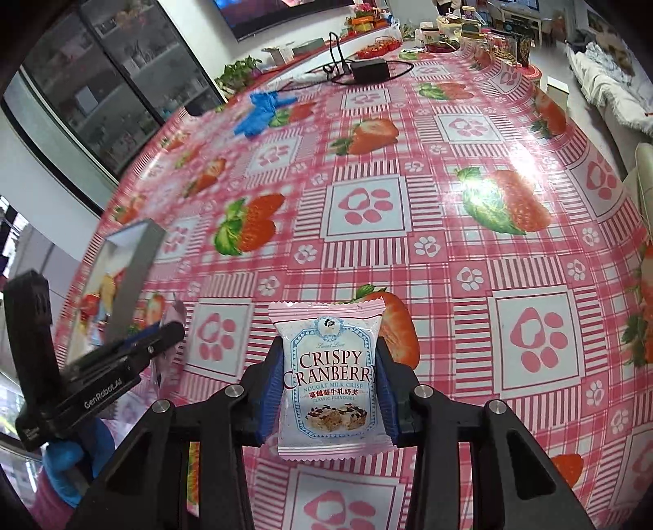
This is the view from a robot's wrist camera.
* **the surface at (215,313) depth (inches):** 8.1
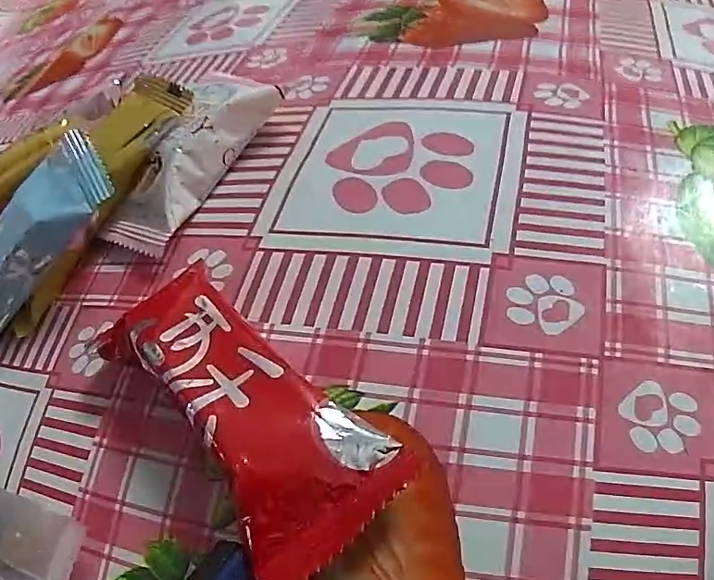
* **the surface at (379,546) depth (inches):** 4.2
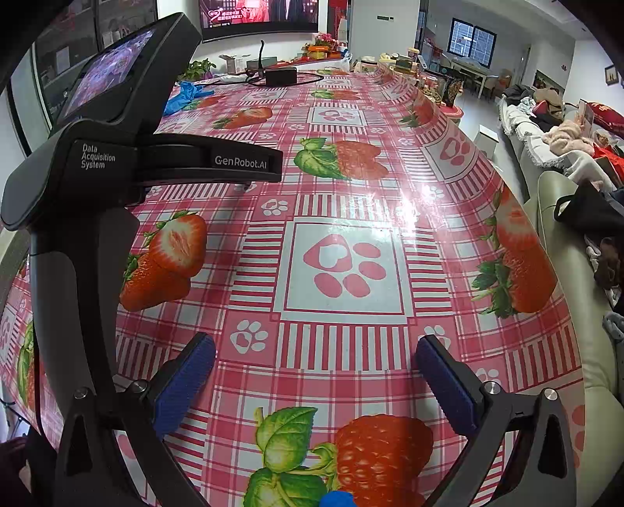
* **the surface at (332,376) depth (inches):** 4.0
